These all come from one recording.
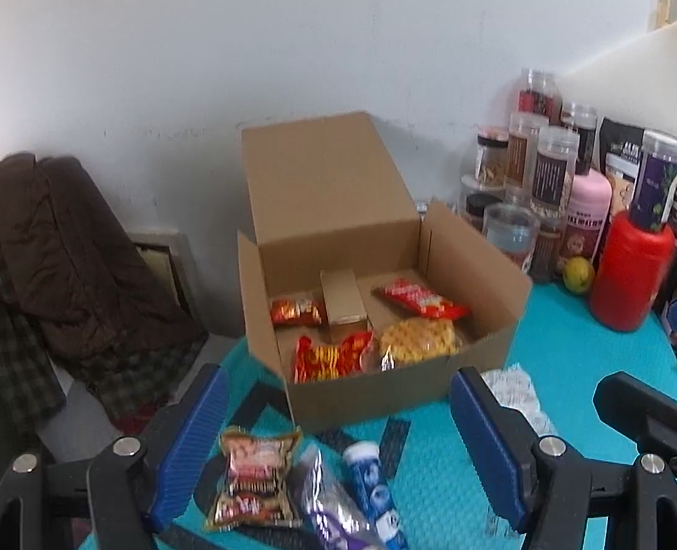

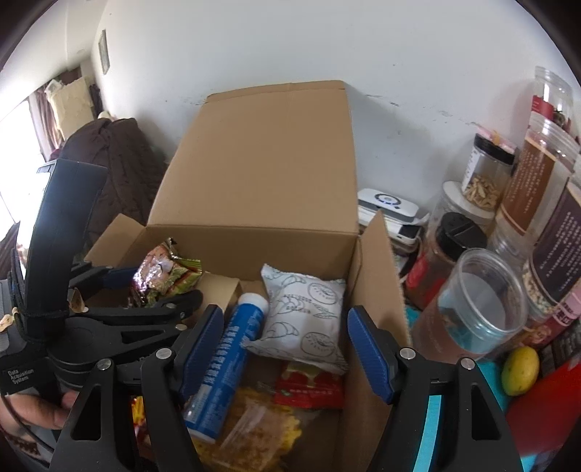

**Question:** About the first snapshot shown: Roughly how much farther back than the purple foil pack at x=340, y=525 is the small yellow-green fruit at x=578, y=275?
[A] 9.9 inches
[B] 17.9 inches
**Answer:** [A] 9.9 inches

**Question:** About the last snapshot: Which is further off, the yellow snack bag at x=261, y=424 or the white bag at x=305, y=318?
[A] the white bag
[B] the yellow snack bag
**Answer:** [A] the white bag

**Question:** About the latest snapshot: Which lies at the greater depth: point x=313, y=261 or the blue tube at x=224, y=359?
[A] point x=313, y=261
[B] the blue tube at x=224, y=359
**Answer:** [A] point x=313, y=261

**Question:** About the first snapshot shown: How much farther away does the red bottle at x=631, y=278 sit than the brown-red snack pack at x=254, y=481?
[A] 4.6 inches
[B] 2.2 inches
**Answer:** [A] 4.6 inches

